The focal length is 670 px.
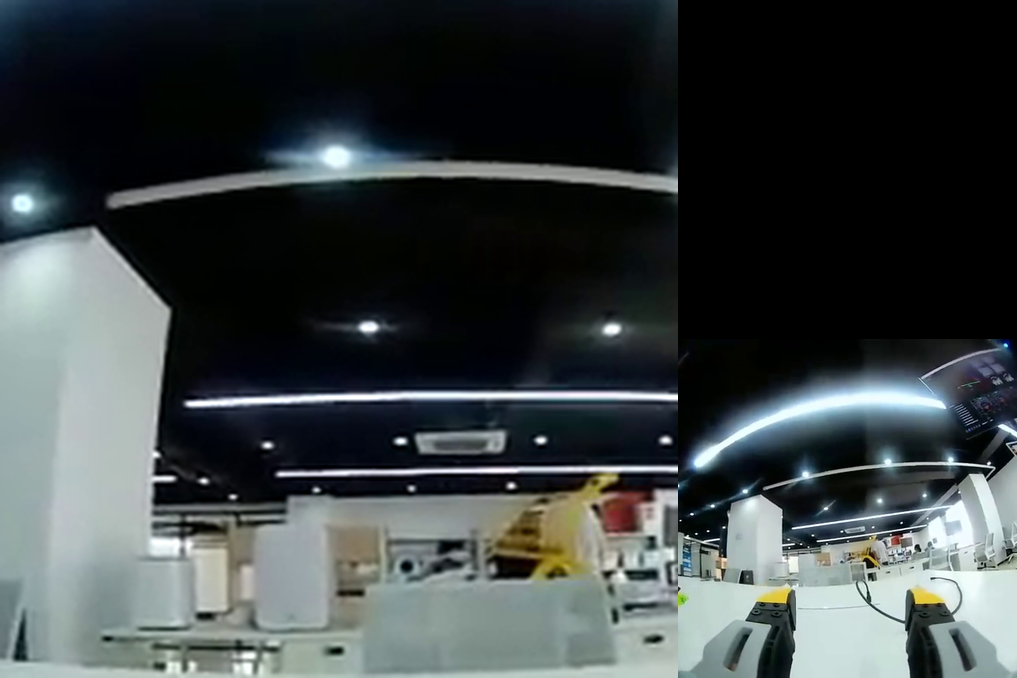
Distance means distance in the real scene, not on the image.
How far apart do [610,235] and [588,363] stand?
1830mm

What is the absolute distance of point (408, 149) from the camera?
121.21 inches

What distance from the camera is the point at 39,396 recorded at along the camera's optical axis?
2712mm

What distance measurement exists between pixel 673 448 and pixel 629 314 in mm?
2002

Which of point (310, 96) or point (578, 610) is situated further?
point (310, 96)

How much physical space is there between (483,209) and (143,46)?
1917 mm

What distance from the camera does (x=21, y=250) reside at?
3001mm

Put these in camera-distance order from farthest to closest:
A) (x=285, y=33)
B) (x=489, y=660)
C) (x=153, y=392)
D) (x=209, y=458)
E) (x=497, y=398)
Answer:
1. (x=209, y=458)
2. (x=497, y=398)
3. (x=153, y=392)
4. (x=285, y=33)
5. (x=489, y=660)

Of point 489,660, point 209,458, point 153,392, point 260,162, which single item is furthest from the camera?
point 209,458

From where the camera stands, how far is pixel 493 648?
101.7cm

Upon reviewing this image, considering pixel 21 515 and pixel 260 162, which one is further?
pixel 260 162

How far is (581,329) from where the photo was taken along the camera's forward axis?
4530 mm

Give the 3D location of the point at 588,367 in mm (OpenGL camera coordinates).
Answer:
(1981, -193, -5083)

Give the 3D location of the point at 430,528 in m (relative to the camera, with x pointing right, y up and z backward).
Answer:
(0.780, -1.636, -5.571)

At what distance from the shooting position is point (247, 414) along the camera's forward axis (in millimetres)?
5830

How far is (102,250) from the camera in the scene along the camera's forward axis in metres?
3.094

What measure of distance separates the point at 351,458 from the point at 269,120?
345.9 centimetres

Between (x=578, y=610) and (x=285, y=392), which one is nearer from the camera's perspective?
(x=578, y=610)

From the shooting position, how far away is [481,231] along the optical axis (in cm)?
362.7

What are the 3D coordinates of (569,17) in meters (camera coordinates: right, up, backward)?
(0.765, 1.278, -2.245)

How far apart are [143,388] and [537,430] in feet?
11.520

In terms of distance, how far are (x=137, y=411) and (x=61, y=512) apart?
88.4 cm

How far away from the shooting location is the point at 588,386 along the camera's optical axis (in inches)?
212.85
